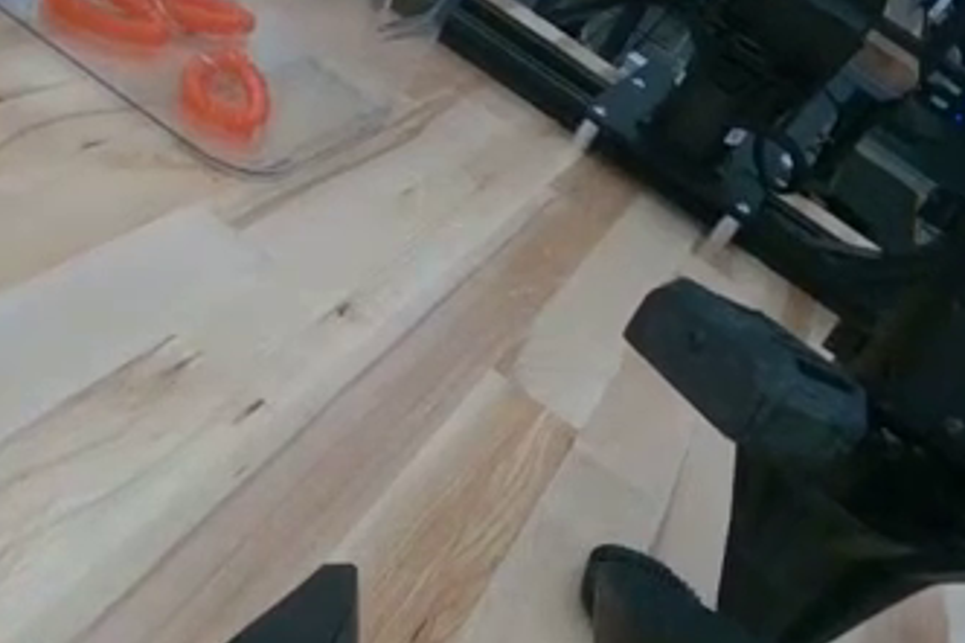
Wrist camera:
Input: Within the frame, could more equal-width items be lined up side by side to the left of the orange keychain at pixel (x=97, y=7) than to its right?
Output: no
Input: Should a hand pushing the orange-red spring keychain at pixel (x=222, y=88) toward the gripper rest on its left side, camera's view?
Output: yes
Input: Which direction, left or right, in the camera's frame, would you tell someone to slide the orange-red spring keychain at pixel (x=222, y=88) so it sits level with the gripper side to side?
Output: right
